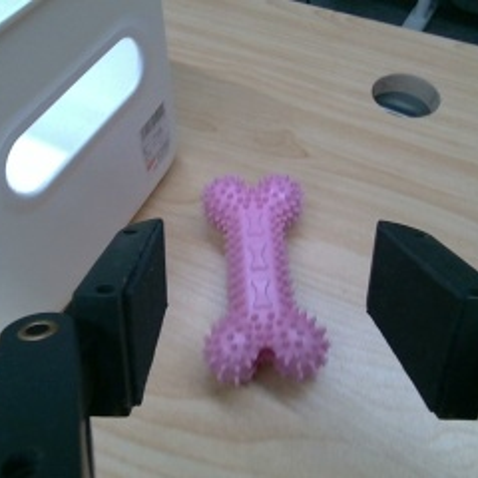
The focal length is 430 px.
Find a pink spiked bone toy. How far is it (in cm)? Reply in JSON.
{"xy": [265, 333], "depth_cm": 19.6}
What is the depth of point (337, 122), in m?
0.309
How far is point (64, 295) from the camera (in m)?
0.218
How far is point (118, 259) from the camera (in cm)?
8.5
